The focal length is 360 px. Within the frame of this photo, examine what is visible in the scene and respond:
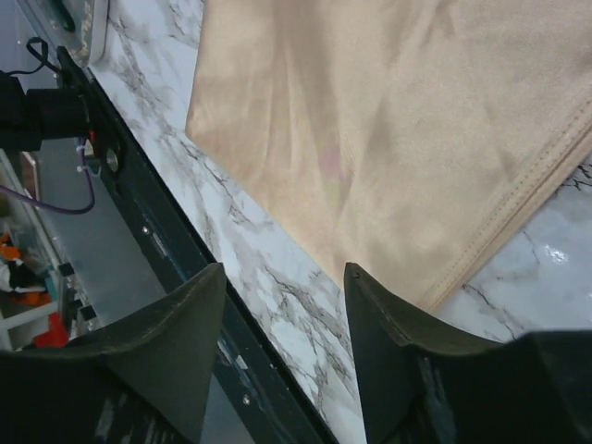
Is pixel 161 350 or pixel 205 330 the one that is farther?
pixel 205 330

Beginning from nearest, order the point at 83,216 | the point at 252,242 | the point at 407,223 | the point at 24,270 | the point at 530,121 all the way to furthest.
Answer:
1. the point at 530,121
2. the point at 407,223
3. the point at 252,242
4. the point at 83,216
5. the point at 24,270

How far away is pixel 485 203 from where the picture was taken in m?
0.175

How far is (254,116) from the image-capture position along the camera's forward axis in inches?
10.59

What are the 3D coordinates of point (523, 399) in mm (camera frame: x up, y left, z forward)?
(-18, -23, 36)

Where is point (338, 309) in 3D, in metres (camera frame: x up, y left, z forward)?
(-0.063, -0.029, 0.267)

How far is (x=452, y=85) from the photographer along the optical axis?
0.561ft

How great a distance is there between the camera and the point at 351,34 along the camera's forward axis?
198 mm

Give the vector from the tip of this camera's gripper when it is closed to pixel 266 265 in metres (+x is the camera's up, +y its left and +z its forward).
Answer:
(-0.016, 0.021, 0.163)

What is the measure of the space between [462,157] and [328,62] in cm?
9.5

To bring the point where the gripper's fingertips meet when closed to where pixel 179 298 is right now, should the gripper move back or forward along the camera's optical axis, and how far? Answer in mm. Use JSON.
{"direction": "back", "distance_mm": 45}

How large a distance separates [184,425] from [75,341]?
0.124 ft

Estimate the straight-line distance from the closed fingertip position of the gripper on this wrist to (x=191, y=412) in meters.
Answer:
0.064

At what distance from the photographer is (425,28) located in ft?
0.564

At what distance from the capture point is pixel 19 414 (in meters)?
0.044

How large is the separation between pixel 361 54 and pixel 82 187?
1.840 feet

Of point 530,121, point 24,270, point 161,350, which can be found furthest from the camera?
point 24,270

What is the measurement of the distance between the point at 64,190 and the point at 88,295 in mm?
241

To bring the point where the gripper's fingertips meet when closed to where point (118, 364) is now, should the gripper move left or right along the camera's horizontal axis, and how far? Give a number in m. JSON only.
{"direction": "left", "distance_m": 0.024}

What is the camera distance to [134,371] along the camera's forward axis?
66 millimetres

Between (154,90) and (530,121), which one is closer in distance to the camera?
(530,121)

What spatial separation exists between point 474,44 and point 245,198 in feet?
0.656

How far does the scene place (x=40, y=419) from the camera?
47 mm

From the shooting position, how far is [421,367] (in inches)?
2.17

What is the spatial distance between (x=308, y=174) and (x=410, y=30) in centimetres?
10.6

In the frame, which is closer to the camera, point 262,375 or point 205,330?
point 205,330

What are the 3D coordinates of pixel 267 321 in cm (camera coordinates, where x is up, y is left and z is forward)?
(-9.0, 2.8, 33.5)
